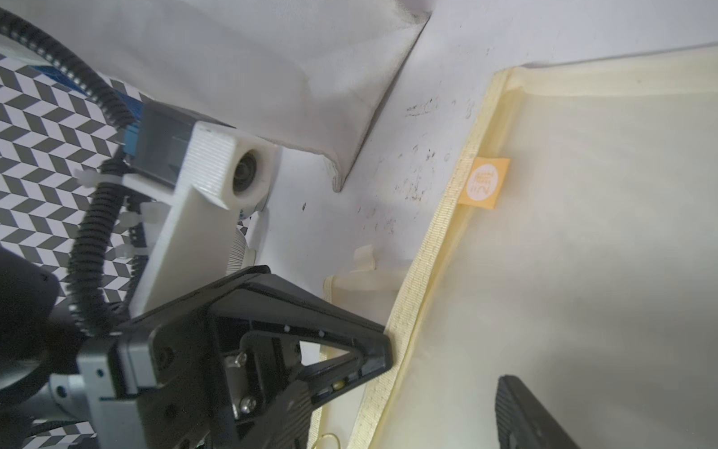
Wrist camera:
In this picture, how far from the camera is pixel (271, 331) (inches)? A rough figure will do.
5
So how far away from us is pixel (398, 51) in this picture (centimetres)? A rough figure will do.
23
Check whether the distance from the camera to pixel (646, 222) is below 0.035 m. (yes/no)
no
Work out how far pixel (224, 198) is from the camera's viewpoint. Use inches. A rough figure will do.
5
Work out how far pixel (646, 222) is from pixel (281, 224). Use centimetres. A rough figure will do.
37
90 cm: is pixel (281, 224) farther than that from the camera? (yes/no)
no
